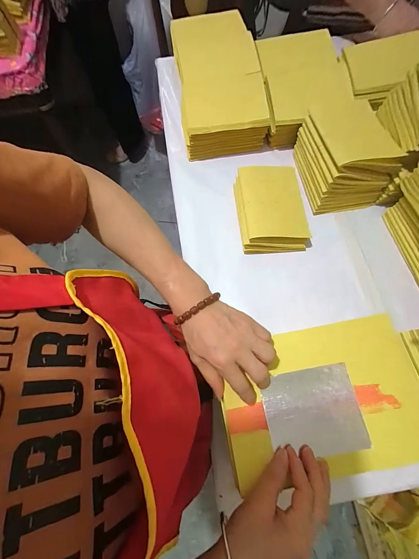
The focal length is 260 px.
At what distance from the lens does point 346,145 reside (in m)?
0.549

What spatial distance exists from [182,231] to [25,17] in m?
1.126

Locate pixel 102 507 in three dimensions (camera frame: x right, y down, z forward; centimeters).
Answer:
(-6.0, 12.9, 14.7)

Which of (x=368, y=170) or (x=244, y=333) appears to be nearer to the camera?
(x=244, y=333)

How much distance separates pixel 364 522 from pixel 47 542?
1.322 m

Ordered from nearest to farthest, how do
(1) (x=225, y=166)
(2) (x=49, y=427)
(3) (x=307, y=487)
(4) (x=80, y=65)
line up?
(2) (x=49, y=427) → (3) (x=307, y=487) → (1) (x=225, y=166) → (4) (x=80, y=65)

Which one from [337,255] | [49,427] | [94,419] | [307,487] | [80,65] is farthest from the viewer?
[80,65]

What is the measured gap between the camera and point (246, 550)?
0.238 metres

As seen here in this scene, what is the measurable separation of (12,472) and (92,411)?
1.76 inches

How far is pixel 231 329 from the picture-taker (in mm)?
284

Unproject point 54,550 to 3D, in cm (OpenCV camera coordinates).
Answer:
(-7.3, 12.8, 12.3)

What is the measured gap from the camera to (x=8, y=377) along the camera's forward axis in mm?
134

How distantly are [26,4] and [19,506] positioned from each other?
4.822 ft

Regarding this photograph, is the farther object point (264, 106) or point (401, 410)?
point (264, 106)

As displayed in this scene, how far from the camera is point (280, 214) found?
45.5cm

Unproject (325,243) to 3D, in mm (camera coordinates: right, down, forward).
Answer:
(227, -71, 508)

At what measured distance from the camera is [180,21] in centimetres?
65.1

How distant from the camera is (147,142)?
6.286 ft

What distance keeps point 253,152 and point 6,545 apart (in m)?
0.645

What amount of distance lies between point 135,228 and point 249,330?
0.584 ft

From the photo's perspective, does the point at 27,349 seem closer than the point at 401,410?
Yes

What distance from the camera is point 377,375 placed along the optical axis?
0.309m

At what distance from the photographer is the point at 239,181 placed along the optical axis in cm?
50.5
